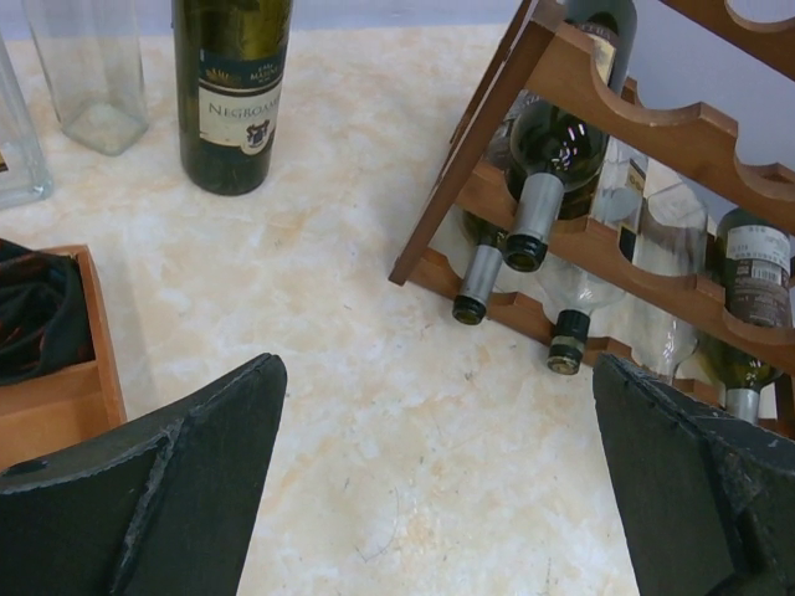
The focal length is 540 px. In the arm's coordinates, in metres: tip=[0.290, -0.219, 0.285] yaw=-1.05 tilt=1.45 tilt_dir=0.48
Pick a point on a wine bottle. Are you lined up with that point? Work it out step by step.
Wine bottle: at (229, 31)
Spot straight below the gripper: (310, 532)
Offset right in the image ≈ -0.108 m
Offset up in the image ≈ 0.257 m
Image right, in the arm's axes = (cos(yaw), sin(yaw)) = (cos(-1.05), sin(-1.05)) = (0.498, -0.867)
Image up, in the arm's axes = (-sin(yaw), cos(yaw)) = (0.867, 0.498)
Move = offset right · image right + offset up · image up = -0.108 · (0.498, -0.867) + 0.257 · (0.867, 0.498) = (0.169, 0.222) m
New position = tip + move = (0.290, -0.219) + (0.169, 0.222) = (0.459, 0.003) m
Distance to move = √(0.169² + 0.222²) = 0.279 m
Lined up (within 0.02 m)? 0.279 ≥ 0.02, so no
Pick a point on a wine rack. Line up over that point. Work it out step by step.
Wine rack: at (543, 55)
Spot straight below the gripper: (310, 532)
Offset right in the image ≈ 0.066 m
Offset up in the image ≈ 0.203 m
Image right, in the arm's axes = (cos(yaw), sin(yaw)) = (cos(-1.05), sin(-1.05)) = (0.498, -0.867)
Image up, in the arm's axes = (-sin(yaw), cos(yaw)) = (0.867, 0.498)
Move = offset right · image right + offset up · image up = 0.066 · (0.498, -0.867) + 0.203 · (0.867, 0.498) = (0.209, 0.044) m
New position = tip + move = (0.290, -0.219) + (0.209, 0.044) = (0.499, -0.175) m
Distance to move = √(0.209² + 0.044²) = 0.214 m
Lined up to begin with (within 0.02 m)? 0.214 ≥ 0.02, so no
